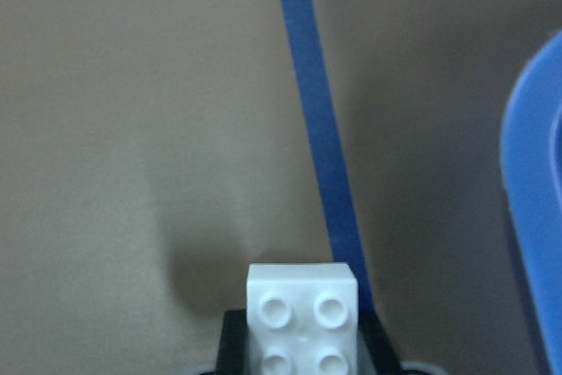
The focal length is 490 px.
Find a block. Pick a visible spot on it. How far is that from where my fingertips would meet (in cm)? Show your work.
Where the fingertips would meet: pixel (305, 335), depth ≈ 16.0 cm
Block: pixel (303, 305), depth ≈ 14.4 cm
Forward = object depth - fingertip depth = 14.4 - 16.0 = -1.6 cm
Right of the fingertips ≈ -0.2 cm
Down from the fingertips ≈ -1.5 cm
Total distance = sqrt(forward^2 + right^2 + down^2) = sqrt((-1.6)^2 + (-0.2)^2 + (-1.5)^2) = 2.2 cm
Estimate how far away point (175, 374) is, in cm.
17.7
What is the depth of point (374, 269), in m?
0.172
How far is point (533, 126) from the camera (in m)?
0.136
